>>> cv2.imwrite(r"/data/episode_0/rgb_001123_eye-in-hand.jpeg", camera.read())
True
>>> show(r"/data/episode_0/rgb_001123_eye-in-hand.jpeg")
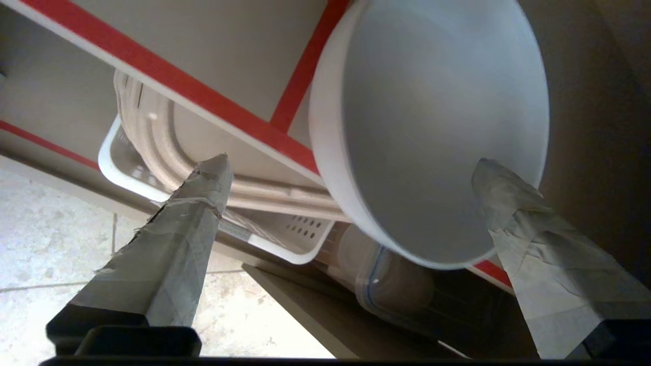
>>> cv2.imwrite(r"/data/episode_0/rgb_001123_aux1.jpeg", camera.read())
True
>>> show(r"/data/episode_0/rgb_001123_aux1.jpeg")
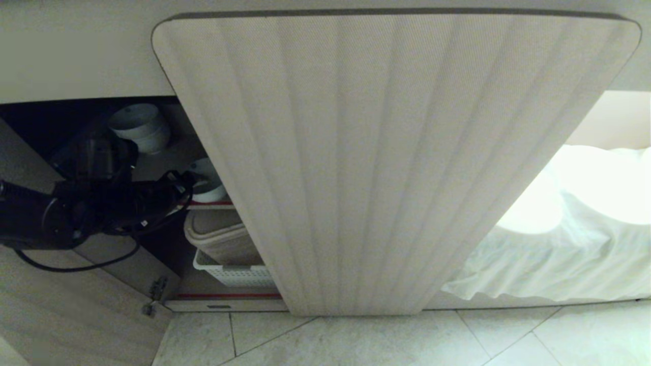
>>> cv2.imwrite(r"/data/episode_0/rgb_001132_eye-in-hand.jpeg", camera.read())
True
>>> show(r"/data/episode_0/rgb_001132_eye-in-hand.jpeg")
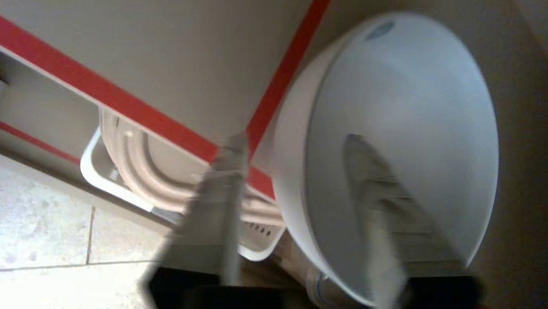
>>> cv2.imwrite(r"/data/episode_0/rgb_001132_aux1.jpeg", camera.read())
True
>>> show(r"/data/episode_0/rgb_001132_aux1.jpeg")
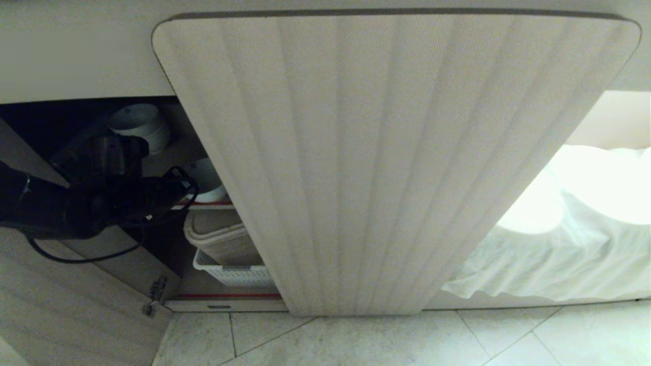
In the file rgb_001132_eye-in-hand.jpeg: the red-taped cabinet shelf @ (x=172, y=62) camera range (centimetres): 12.7
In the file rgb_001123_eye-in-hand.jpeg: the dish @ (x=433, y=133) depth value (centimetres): 16.0
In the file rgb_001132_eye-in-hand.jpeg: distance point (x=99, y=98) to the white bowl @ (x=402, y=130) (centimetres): 14.0
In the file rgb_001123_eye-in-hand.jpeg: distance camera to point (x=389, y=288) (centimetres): 46.2
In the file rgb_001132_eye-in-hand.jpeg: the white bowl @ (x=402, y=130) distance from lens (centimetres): 15.0
